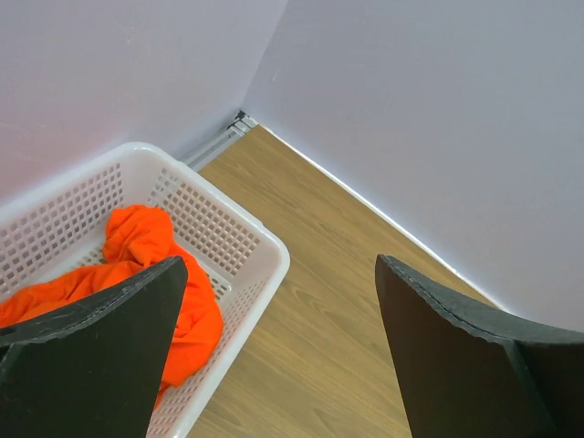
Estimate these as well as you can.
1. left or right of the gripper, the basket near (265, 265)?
left
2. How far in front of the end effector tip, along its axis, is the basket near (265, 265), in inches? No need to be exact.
7
